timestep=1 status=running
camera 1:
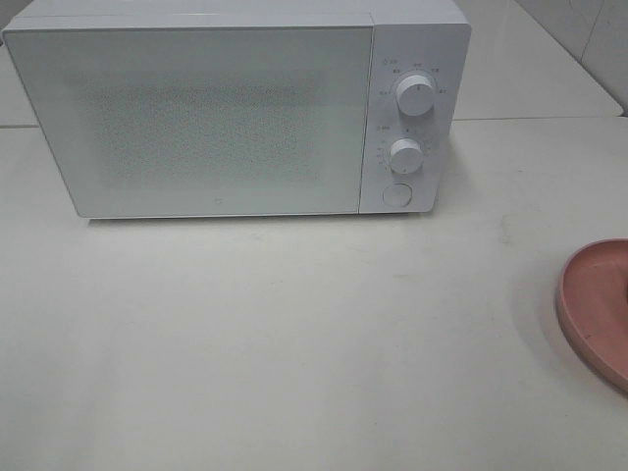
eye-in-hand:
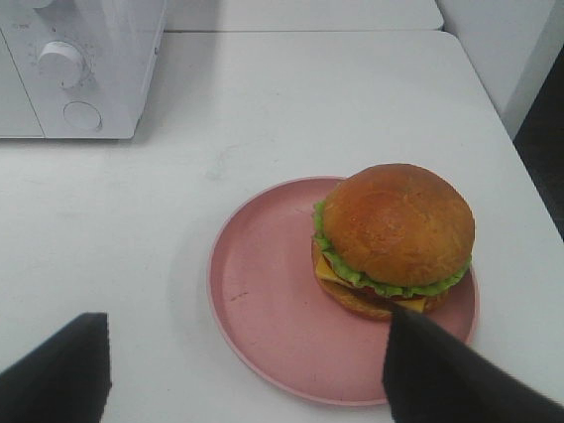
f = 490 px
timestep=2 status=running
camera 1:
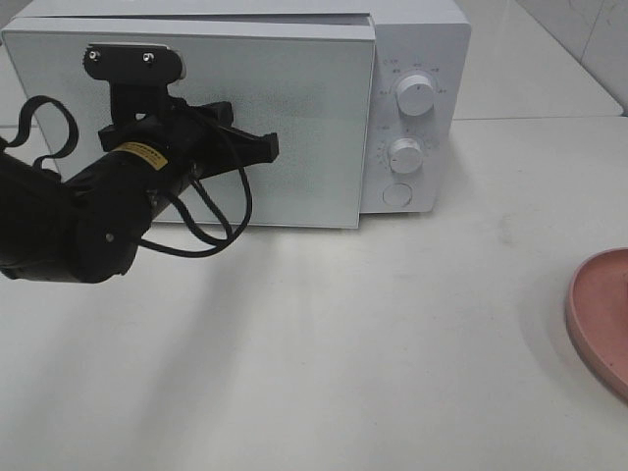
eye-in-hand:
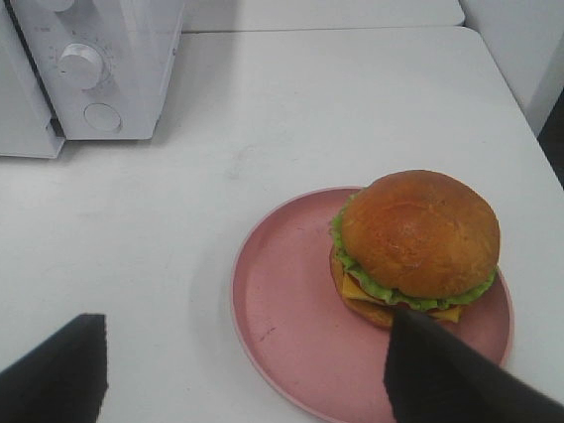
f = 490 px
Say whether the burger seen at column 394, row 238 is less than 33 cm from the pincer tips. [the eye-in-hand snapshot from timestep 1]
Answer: yes
